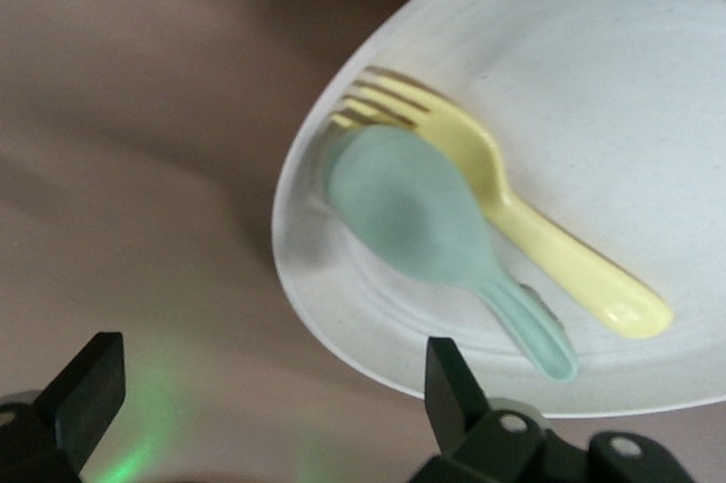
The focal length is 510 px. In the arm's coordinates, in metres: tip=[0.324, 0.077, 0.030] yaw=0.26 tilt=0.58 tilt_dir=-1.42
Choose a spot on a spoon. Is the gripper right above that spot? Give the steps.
Spoon: at (396, 192)
Where the gripper would land: (287, 268)
Offset right in the picture: about 0.035 m
Offset up in the picture: about 0.057 m
Picture right, in the arm's axes = (cos(yaw), sin(yaw)) = (cos(0.26), sin(0.26)) = (0.966, 0.257)
Picture up, in the arm's axes = (-sin(yaw), cos(yaw)) = (-0.257, 0.966)
Move = offset right * picture right + offset up * picture up = 0.035 * (0.966, 0.257) + 0.057 * (-0.257, 0.966) = (0.019, 0.064) m
Goal = tip + move = (0.324, 0.077) + (0.019, 0.064) = (0.343, 0.141) m
Distance to move = sqrt(0.019^2 + 0.064^2) = 0.067 m
Lined up (within 0.02 m)? 0.067 >= 0.02, so no
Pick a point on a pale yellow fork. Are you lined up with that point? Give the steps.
Pale yellow fork: at (387, 96)
Where the gripper would land: (287, 268)
Offset right in the picture: about 0.031 m
Offset up in the picture: about 0.082 m
Picture right, in the arm's axes = (cos(yaw), sin(yaw)) = (cos(0.26), sin(0.26)) = (0.966, 0.257)
Picture up, in the arm's axes = (-sin(yaw), cos(yaw)) = (-0.257, 0.966)
Move = offset right * picture right + offset up * picture up = 0.031 * (0.966, 0.257) + 0.082 * (-0.257, 0.966) = (0.009, 0.087) m
Goal = tip + move = (0.324, 0.077) + (0.009, 0.087) = (0.333, 0.164) m
Distance to move = sqrt(0.009^2 + 0.087^2) = 0.087 m
Lined up (within 0.02 m)? 0.087 >= 0.02, so no
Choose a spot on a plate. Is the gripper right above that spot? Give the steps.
Plate: at (574, 34)
Where the gripper would land: (287, 268)
Offset right in the picture: about 0.077 m
Offset up in the picture: about 0.098 m
Picture right, in the arm's axes = (cos(yaw), sin(yaw)) = (cos(0.26), sin(0.26)) = (0.966, 0.257)
Picture up, in the arm's axes = (-sin(yaw), cos(yaw)) = (-0.257, 0.966)
Move = offset right * picture right + offset up * picture up = 0.077 * (0.966, 0.257) + 0.098 * (-0.257, 0.966) = (0.049, 0.114) m
Goal = tip + move = (0.324, 0.077) + (0.049, 0.114) = (0.373, 0.191) m
Distance to move = sqrt(0.049^2 + 0.114^2) = 0.124 m
Lined up (within 0.02 m)? 0.124 >= 0.02, so no
